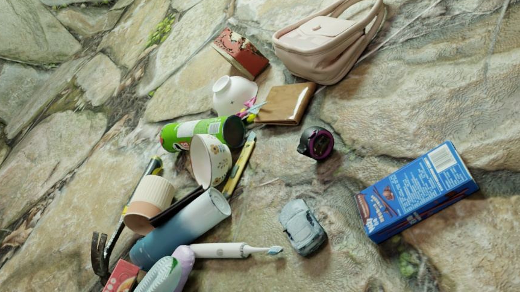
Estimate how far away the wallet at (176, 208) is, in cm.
108.1
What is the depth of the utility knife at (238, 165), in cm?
111.2
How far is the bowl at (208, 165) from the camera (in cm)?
112.0
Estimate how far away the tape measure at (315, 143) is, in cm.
94.8
